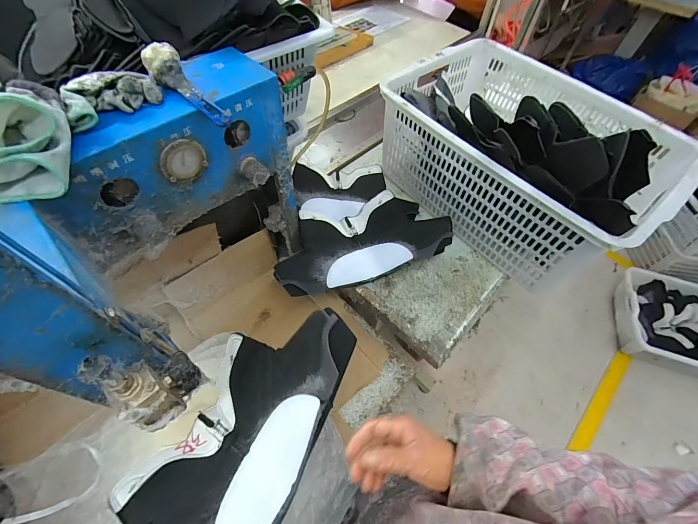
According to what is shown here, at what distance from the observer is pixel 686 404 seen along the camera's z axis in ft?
4.084

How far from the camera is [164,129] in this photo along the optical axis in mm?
374

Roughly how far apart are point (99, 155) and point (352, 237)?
0.473 metres

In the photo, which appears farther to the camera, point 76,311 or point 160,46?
point 160,46

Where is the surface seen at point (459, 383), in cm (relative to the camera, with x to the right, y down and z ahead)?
(43.7, 48.0, 126.9)

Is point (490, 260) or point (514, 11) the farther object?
point (514, 11)

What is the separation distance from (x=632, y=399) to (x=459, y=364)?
641mm

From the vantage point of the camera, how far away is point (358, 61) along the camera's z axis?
3.791 ft

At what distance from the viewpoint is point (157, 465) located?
15.73 inches

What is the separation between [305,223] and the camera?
0.704 m

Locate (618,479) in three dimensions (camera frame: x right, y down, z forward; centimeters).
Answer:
(25.2, 20.3, 29.9)

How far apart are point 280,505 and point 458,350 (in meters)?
1.099

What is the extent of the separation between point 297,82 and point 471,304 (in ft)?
1.765

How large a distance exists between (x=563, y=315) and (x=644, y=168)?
41.69 inches

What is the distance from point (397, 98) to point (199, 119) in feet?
1.367

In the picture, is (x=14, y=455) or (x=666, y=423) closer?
(x=14, y=455)

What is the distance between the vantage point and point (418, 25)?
1.358m

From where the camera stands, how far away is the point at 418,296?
0.684 meters

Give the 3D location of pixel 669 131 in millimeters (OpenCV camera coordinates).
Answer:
(656, -266, 656)

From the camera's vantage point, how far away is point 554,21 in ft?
6.273

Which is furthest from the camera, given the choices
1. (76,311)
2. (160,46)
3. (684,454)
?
(684,454)

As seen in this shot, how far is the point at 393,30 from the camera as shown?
4.315 feet

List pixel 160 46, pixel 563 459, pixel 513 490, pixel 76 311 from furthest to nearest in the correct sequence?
pixel 160 46, pixel 563 459, pixel 513 490, pixel 76 311
